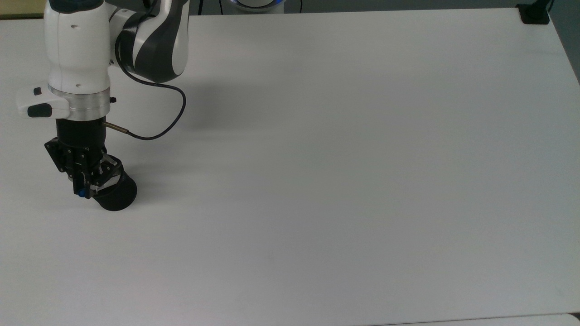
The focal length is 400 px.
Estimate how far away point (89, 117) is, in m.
0.626
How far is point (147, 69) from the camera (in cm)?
64.1
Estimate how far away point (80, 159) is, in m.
0.686
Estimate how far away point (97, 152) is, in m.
0.681
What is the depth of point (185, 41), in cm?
65.7
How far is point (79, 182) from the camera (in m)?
0.747
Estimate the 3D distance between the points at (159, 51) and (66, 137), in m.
0.204
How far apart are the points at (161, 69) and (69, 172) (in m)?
0.264
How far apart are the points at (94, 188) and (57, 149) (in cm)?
9.1
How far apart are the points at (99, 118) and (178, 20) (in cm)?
20.6
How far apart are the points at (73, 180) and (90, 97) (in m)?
0.199
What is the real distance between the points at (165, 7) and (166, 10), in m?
0.004
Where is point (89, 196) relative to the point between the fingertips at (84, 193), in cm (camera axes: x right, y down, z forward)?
1.5, 0.6, -1.2
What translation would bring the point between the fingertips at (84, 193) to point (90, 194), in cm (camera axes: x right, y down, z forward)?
1.8, 0.1, -1.3
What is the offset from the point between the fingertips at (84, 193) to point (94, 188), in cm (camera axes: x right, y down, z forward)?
2.8, -1.1, -2.1
